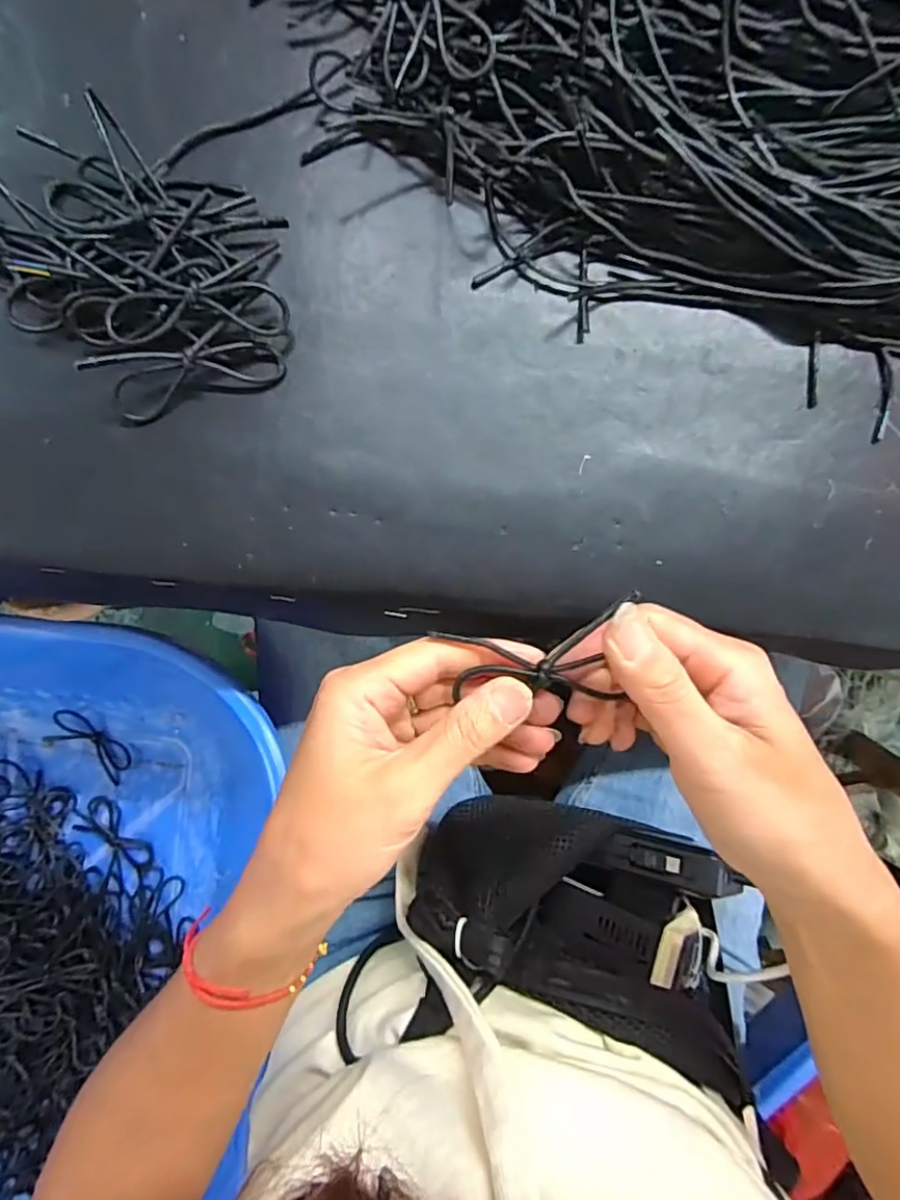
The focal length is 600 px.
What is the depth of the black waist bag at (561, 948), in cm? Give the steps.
Endpoints: (408, 923), (740, 1067)
Actual span ≈ 20.5 cm
Apparent span = √((740 − 408)² + (1067 − 923)²) = 362 px
Distance = focal length × actual span / apparent span = 600 × 20.5 / 362 = 34.0 cm
